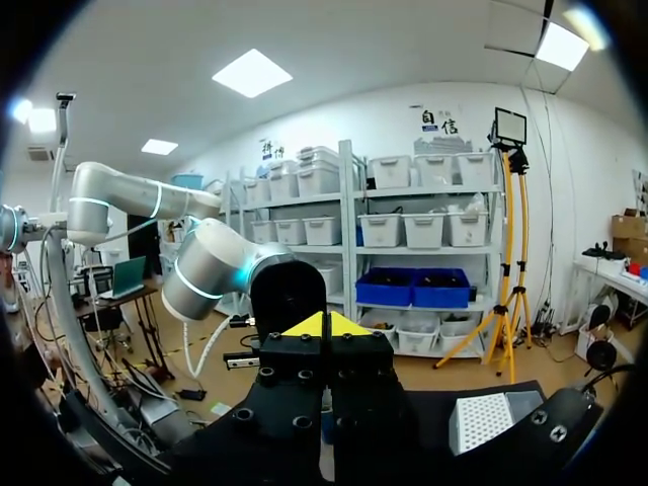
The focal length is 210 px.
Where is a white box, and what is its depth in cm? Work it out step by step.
Pixel: (322, 230)
Opposite edges: (321, 217), (323, 244)
Size in the image = √((323 - 321)² + (244 - 217)²) = 27 px
Physical size ≈ 22.6 cm
Distance = focal length × physical size / size in the image = 210 × 22.6 / 27 = 175.8 cm
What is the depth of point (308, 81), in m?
1.805
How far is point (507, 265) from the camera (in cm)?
101.2
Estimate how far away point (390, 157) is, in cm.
140.4
